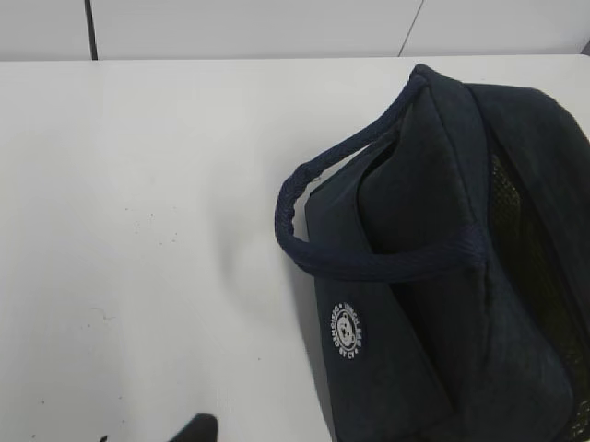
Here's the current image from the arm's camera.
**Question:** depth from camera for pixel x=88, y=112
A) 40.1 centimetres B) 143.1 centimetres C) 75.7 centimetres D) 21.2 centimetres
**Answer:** A

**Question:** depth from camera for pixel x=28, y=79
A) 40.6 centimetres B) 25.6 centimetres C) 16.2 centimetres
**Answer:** A

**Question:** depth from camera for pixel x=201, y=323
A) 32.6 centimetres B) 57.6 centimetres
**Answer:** A

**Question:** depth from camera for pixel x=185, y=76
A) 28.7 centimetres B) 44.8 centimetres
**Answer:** B

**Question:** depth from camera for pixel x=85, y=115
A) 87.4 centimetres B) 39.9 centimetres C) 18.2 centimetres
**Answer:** B

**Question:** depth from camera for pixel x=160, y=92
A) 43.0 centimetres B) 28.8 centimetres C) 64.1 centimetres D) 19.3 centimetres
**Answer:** A

